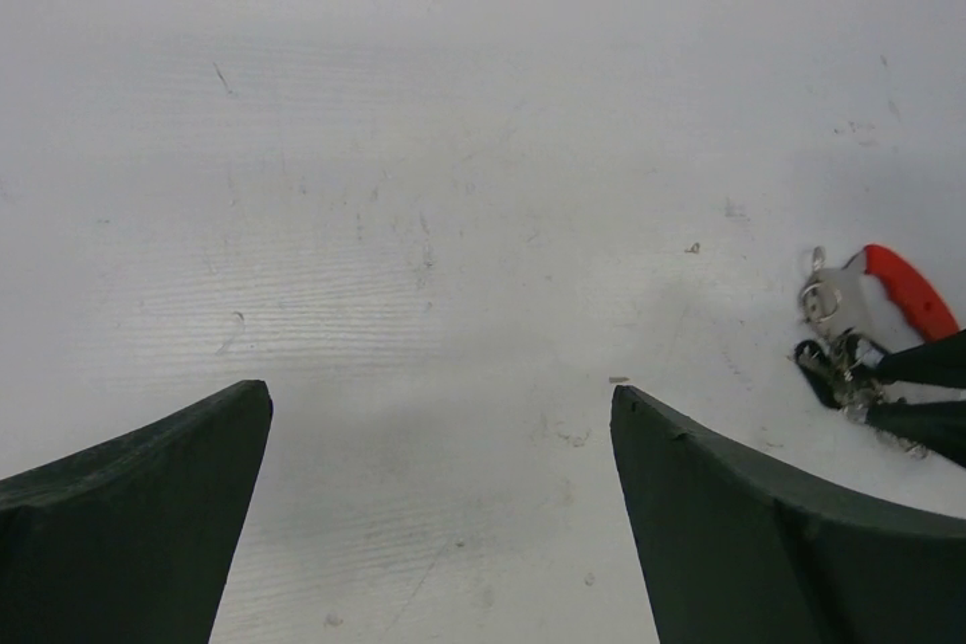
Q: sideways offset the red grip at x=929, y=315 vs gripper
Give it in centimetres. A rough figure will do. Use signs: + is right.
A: 31
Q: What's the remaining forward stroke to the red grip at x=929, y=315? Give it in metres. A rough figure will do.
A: 0.17
